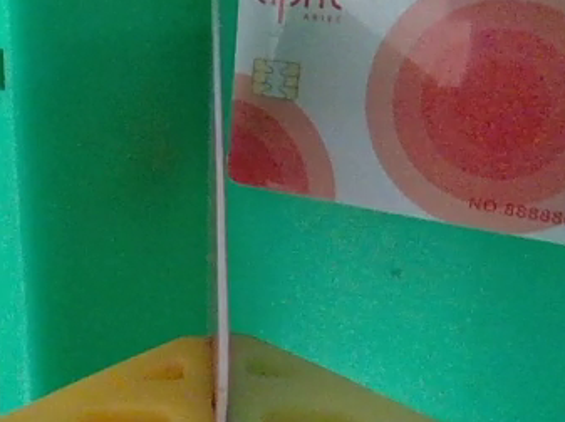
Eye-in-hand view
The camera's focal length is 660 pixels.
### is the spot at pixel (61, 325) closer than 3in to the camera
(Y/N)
N.

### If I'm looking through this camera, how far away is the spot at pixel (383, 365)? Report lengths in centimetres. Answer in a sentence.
The distance from the camera to the spot at pixel (383, 365) is 17.7cm.

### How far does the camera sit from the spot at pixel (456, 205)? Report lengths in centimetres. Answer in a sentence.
Looking through the camera, the spot at pixel (456, 205) is about 14.9cm away.

